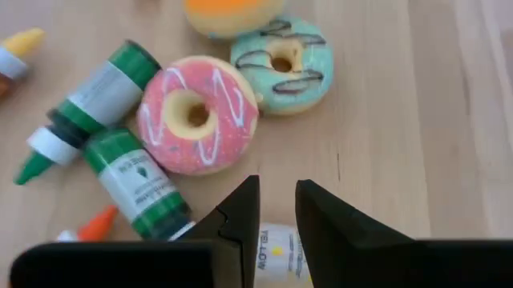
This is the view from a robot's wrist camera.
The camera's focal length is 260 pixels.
To drag a cursor across this photo from the pink frosted doughnut located at column 197, row 114 to the yellow-labelled bottle located at column 276, row 245, which way would you move the mouse, left or right?

right

Which of the pink frosted doughnut located at column 197, row 114 or the yellow-labelled bottle located at column 276, row 245 would a right-to-left scan of the image pass over second?

the pink frosted doughnut

